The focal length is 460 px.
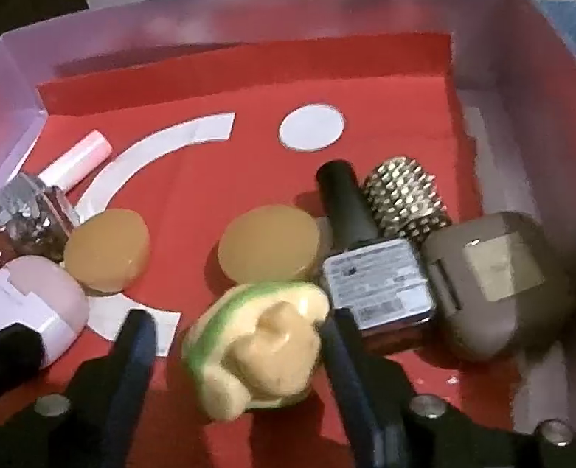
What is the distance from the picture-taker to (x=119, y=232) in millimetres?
177

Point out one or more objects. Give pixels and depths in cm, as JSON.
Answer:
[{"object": "grey-labelled bottle", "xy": [377, 284], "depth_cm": 13.9}, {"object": "green-yellow toy", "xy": [259, 343], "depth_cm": 10.5}]

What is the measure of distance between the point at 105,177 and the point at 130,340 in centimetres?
15.0

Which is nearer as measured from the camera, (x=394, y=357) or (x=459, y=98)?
(x=394, y=357)

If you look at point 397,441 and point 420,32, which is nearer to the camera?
point 397,441

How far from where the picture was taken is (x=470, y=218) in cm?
17.3

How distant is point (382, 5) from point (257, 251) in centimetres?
13.8

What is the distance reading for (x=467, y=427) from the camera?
7.5cm

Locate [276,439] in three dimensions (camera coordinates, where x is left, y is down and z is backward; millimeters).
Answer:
(2, 65, -133)

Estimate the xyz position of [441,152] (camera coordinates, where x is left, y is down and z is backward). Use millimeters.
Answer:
(-71, -36, -196)

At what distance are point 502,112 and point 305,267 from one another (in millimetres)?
137

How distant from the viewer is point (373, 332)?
0.132 metres

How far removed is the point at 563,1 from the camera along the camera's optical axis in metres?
0.297

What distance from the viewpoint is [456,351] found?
0.131 m

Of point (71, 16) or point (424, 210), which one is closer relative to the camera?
point (424, 210)

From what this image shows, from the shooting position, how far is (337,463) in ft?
0.409

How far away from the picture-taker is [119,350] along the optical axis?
0.095 m

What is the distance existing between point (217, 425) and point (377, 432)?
7.8 cm
